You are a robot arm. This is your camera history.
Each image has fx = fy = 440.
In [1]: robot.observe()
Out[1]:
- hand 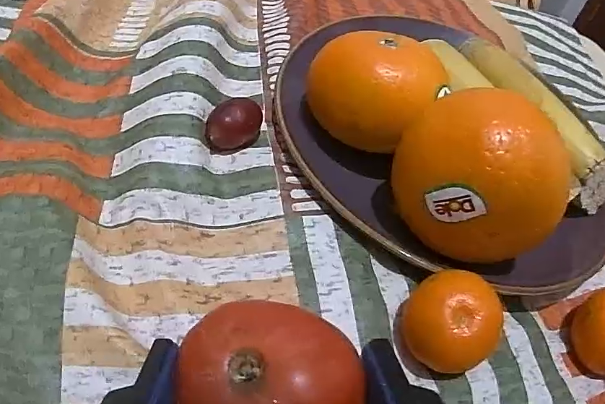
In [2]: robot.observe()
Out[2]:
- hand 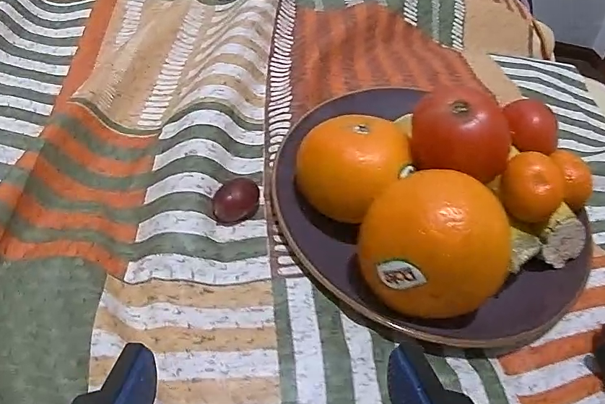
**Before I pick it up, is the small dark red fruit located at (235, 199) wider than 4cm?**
Nope

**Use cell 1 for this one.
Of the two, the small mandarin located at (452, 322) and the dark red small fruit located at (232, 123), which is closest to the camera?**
small mandarin

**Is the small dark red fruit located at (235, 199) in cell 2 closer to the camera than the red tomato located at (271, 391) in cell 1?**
Nope

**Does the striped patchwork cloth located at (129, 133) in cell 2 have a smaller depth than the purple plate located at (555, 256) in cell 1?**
Nope

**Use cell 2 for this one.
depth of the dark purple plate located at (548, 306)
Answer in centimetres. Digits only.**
19.2

